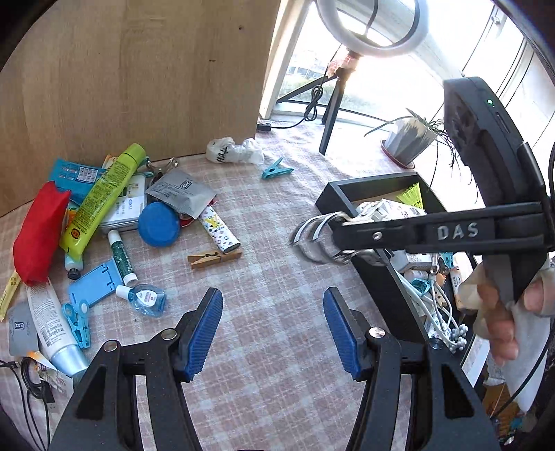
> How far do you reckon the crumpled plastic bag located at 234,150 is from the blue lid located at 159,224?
The straight-line distance between the crumpled plastic bag located at 234,150 and the blue lid located at 159,224 is 16.0 cm.
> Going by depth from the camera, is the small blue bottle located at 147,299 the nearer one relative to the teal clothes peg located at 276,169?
yes
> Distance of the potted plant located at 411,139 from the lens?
Judging by eye, the potted plant located at 411,139 is 43.1 cm from the camera.
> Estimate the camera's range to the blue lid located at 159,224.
From the viewpoint of this photo, the blue lid located at 159,224 is 20.4 cm away.
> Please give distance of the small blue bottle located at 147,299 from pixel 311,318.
The distance of the small blue bottle located at 147,299 from pixel 311,318 is about 17.2 cm.
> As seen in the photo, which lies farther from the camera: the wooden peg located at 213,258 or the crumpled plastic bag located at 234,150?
Between the wooden peg located at 213,258 and the crumpled plastic bag located at 234,150, the one lying at greater depth is the crumpled plastic bag.
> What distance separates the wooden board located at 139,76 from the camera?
Seen from the camera, the wooden board located at 139,76 lies at a depth of 17.5 cm.
